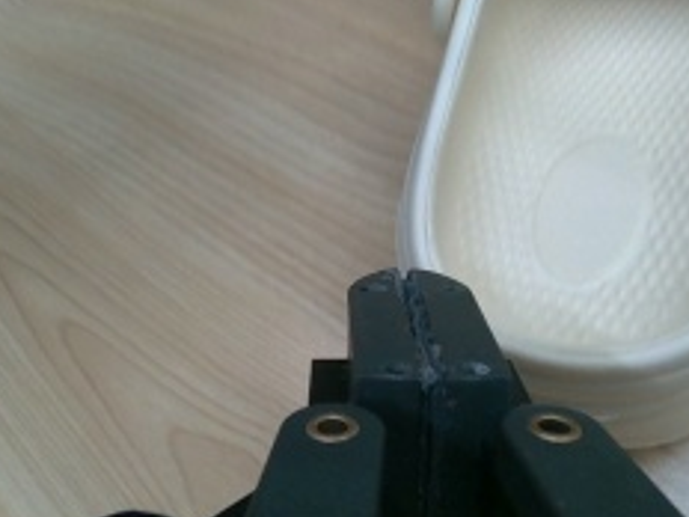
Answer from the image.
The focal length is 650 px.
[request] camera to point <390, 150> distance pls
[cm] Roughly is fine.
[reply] ~22 cm
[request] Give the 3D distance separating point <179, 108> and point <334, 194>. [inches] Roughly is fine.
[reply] ~3 in
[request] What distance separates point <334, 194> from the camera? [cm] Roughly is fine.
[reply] ~21 cm
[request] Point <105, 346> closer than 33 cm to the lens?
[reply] Yes
